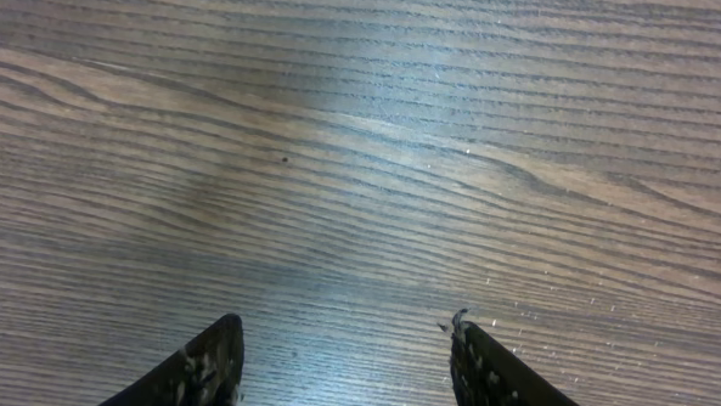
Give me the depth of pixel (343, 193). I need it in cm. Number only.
17.8
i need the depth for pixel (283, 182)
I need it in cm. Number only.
17.4
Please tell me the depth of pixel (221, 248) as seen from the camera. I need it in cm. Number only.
17.5
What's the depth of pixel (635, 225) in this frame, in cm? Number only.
19.9
